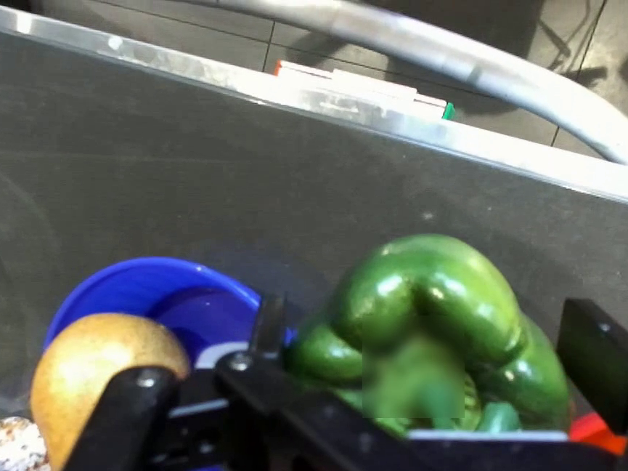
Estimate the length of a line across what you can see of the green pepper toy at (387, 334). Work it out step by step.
Actual size ≈ 6.7 cm
Endpoints: (295, 337), (542, 331)
Size in pixels = √((542 − 295)² + (337 − 331)²) = 247 px
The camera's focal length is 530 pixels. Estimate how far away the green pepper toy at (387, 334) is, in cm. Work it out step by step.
Distance from the camera = focal length × actual size ÷ size in pixels = 530 × 6.7 ÷ 247 = 14.4 cm
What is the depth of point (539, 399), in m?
0.13
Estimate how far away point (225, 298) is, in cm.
26.8
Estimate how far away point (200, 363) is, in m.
0.27
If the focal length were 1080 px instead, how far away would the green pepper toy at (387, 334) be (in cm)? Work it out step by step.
Distance from the camera = focal length × actual size ÷ size in pixels = 1080 × 6.7 ÷ 247 = 29.3 cm
